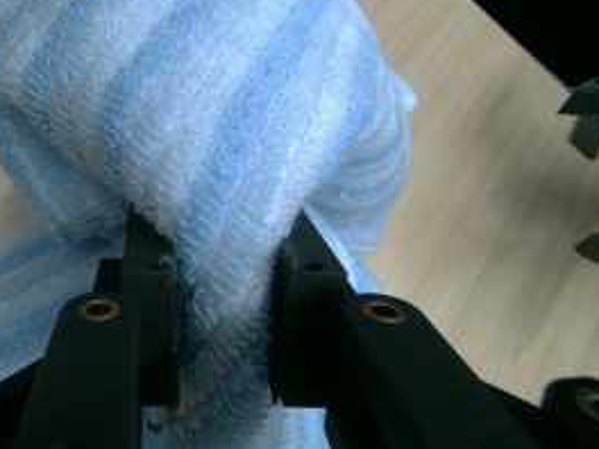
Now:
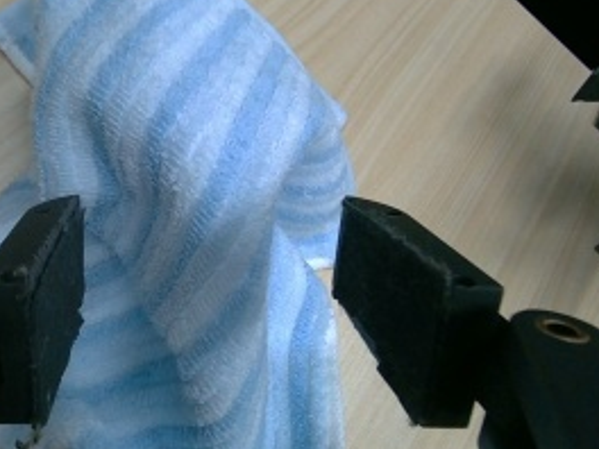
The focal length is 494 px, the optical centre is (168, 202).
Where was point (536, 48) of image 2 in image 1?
[517, 67]
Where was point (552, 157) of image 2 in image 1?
[532, 166]
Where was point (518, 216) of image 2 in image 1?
[501, 219]
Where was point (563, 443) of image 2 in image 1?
on the gripper
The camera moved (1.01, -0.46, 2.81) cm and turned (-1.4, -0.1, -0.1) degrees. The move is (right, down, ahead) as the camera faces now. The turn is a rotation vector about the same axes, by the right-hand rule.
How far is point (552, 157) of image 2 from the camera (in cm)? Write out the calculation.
Same point in image 1: (532, 166)
Lens distortion: small
With the camera's turn undone = (532, 166) rotated by (1.4, 0.1, 0.1) degrees = (534, 154)
Parallax in x = 534 - 552 = -18 px
Pixels from centre = 534 - 168 = 366 px
Depth = (focal length × move right - pixels from centre × move ahead) / parallax = (494 × 1.01 - 366 × 2.81) / (-18) = (498.94 - 1028.46) / (-18) = -529.52 / (-18) = 29.4 cm
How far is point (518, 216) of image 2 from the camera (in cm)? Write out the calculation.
Same point in image 1: (501, 219)
Lens distortion: small
With the camera's turn undone = (501, 219) rotated by (1.4, 0.1, 0.1) degrees = (502, 208)
Parallax in x = 502 - 518 = -16 px
Pixels from centre = 502 - 168 = 334 px
Depth = (focal length × move right - pixels from centre × move ahead) / parallax = (494 × 1.01 - 334 × 2.81) / (-16) = (498.94 - 938.54) / (-16) = -439.6 / (-16) = 27.5 cm
